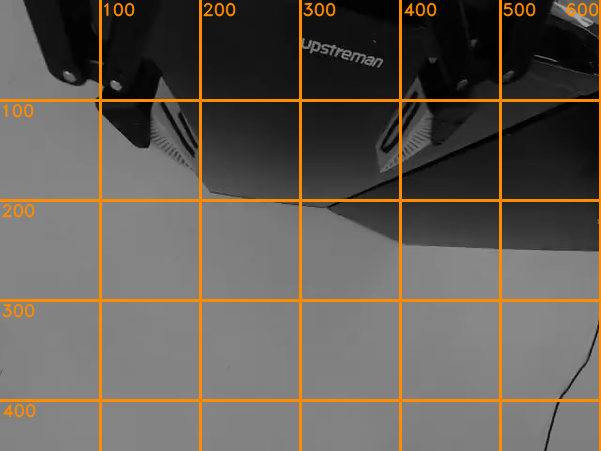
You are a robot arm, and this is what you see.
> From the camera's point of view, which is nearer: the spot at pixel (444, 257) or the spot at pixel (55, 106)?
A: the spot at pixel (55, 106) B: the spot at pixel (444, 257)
A: the spot at pixel (55, 106)
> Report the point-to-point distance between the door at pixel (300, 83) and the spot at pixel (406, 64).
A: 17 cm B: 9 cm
B: 9 cm
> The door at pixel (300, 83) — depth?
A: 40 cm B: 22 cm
B: 22 cm
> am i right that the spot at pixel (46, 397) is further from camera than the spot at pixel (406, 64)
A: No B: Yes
B: Yes
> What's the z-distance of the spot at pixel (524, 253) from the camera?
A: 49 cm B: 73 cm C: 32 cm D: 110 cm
D: 110 cm
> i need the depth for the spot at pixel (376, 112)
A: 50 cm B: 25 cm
B: 25 cm
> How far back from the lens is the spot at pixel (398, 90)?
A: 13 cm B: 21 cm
B: 21 cm
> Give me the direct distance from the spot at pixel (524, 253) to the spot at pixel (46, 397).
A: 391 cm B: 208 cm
B: 208 cm
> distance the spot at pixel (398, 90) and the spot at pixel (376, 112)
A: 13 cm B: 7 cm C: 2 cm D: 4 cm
D: 4 cm
